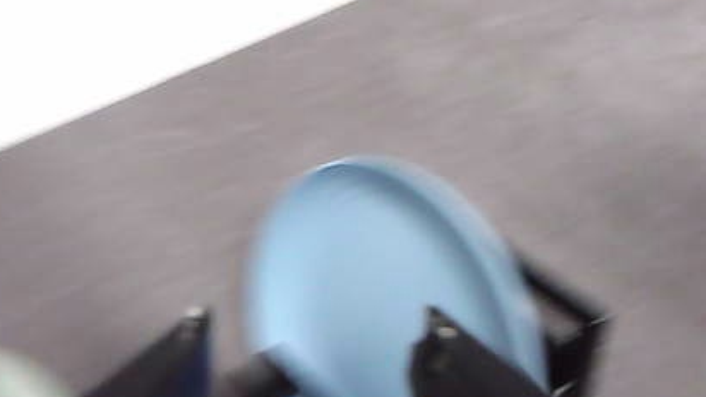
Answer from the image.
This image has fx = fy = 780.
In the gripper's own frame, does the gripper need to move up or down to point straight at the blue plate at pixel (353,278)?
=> down
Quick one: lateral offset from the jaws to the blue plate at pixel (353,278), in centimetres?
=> 2.2 cm to the right
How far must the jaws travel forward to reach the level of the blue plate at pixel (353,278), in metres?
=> around 0.296 m
